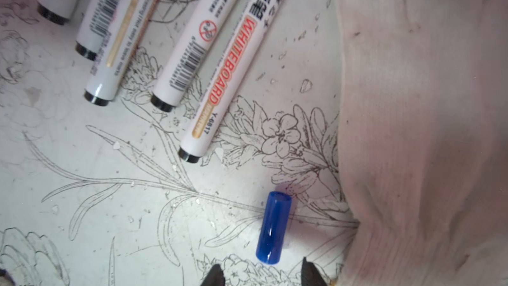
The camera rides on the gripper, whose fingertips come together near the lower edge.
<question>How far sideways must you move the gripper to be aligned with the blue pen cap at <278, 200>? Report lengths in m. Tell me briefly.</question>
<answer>From here, 0.008 m to the right.</answer>
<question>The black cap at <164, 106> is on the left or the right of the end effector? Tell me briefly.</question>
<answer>Left!</answer>
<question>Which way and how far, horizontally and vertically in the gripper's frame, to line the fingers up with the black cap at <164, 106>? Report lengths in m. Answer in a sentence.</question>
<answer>Move the gripper 0.052 m to the left and 0.059 m up.</answer>
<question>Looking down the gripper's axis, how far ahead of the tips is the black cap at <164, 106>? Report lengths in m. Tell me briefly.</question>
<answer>Around 0.049 m to go.</answer>
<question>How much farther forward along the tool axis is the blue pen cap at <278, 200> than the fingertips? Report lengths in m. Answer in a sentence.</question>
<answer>It's 0.025 m.</answer>
